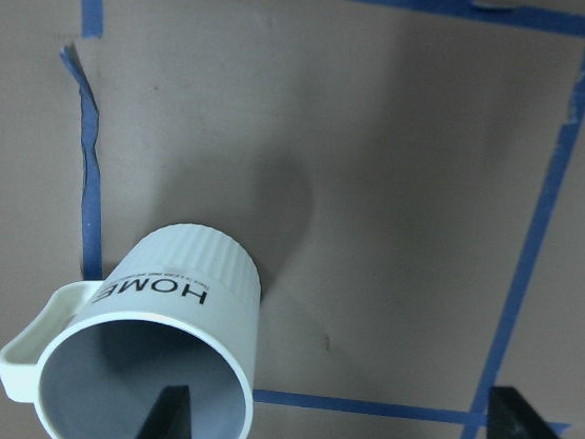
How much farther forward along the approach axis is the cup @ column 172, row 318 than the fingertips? 1.8 centimetres.
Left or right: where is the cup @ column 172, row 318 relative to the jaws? Left.
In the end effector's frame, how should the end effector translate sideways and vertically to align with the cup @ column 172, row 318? Left: 5.8 centimetres and up: 2.1 centimetres.
